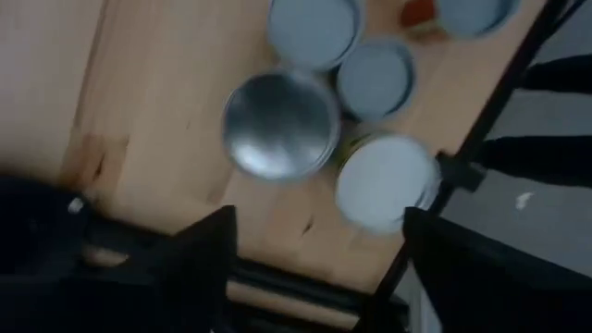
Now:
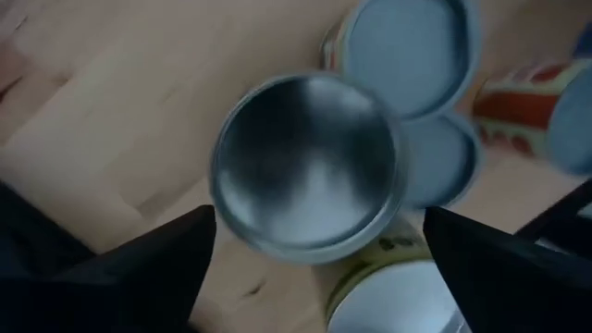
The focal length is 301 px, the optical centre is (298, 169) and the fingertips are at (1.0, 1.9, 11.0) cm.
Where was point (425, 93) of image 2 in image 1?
[340, 37]
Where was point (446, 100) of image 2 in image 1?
[354, 36]
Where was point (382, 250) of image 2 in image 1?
[351, 146]
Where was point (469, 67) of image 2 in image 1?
[359, 5]
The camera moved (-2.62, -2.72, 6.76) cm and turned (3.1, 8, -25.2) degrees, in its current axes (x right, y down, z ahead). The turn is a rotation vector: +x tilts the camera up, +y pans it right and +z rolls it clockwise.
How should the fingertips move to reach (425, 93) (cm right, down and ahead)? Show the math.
In image 1: (340, 37)
Lens distortion: small
Without the rotation = (340, 37) rotated by (-3.1, -8, 25.2) degrees = (345, 78)
Shift in x = 345 - 425 = -80 px
Pixels from centre = 345 - 298 = 47 px
Depth = (focal length × move right - pixels from centre × move ahead) / shift = (301 × (-2.62) - 47 × 6.76) / (-80) = (-788.62 - 317.72) / (-80) = -1106.34 / (-80) = 13.8 cm
Right of the camera = (x - centre x) × depth / focal length = (425 - 298) × 13.8 / 301 = 5.8 cm
Down from the camera = (y - centre y) × depth / focal length = (93 - 169) × 13.8 / 301 = -3.5 cm
From the fingertips = (right, down, depth) - fingertips = (5.8, -3.5, 13.8) - (1.0, 1.9, 11.0) = (4.8, -5.4, 2.8) cm
Between the fingers? no
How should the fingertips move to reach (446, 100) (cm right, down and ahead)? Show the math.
In image 1: (354, 36)
Lens distortion: small
Without the rotation = (354, 36) rotated by (-3.1, -8, 25.2) degrees = (357, 84)
Shift in x = 357 - 446 = -89 px
Pixels from centre = 357 - 298 = 59 px
Depth = (focal length × move right - pixels from centre × move ahead) / shift = (301 × (-2.62) - 59 × 6.76) / (-89) = (-788.62 - 398.84) / (-89) = -1187.46 / (-89) = 13.3 cm
Right of the camera = (x - centre x) × depth / focal length = (446 - 298) × 13.3 / 301 = 6.5 cm
Down from the camera = (y - centre y) × depth / focal length = (100 - 169) × 13.3 / 301 = -3.0 cm
From the fingertips = (right, down, depth) - fingertips = (6.5, -3.0, 13.3) - (1.0, 1.9, 11.0) = (5.5, -4.9, 2.3) cm
Between the fingers? no
